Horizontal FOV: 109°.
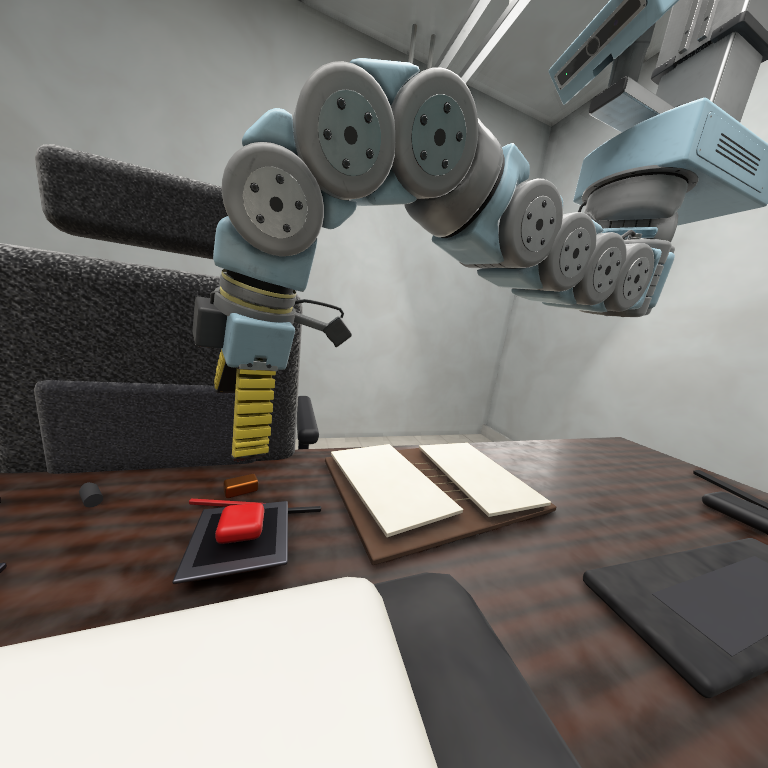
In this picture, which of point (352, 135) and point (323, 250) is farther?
point (323, 250)

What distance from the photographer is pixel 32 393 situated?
18.41 inches

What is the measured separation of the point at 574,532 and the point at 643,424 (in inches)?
70.58

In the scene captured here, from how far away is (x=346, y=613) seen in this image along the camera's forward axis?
6.9 cm

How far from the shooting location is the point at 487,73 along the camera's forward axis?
204.1 cm

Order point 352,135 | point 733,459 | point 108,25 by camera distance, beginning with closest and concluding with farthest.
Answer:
point 352,135, point 733,459, point 108,25

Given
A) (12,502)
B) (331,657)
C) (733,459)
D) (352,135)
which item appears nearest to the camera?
(331,657)

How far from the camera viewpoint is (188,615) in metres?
0.065

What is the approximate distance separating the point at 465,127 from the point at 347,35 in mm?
2729

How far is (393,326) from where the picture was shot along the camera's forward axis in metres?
2.457

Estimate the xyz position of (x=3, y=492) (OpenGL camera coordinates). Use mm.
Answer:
(-616, -176, -441)

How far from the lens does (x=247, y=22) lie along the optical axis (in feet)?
5.481

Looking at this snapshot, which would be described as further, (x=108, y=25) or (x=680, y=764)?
(x=108, y=25)

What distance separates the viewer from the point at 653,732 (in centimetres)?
25.6

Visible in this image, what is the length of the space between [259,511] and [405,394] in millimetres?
2313

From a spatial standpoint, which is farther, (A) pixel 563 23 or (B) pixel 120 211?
(A) pixel 563 23

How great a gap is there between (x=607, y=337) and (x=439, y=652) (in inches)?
97.84

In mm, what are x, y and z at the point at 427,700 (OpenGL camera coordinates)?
(15, -107, -92)

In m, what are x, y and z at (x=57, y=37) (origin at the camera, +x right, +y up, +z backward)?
(-1.742, 1.849, -1.453)

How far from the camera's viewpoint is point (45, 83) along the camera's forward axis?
58.22 inches

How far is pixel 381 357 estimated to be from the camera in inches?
98.19

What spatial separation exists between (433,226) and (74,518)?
0.640 m

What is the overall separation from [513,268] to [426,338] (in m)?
2.323
